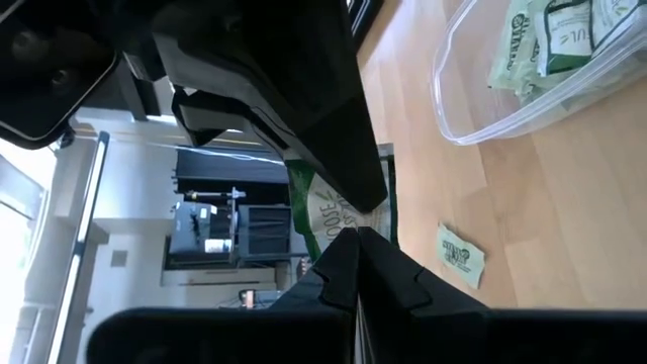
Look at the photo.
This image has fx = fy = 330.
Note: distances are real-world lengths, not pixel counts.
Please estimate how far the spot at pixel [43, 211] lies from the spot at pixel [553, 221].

148.1 inches.

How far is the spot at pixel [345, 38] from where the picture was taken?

4.1 inches.

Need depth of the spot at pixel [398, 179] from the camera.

15.8 inches.

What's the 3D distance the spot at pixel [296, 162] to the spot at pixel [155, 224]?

168.2 inches.

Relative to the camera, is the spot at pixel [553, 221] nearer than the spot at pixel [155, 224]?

Yes.

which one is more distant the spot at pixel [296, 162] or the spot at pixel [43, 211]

The spot at pixel [43, 211].

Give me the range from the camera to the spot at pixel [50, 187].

117.1 inches.

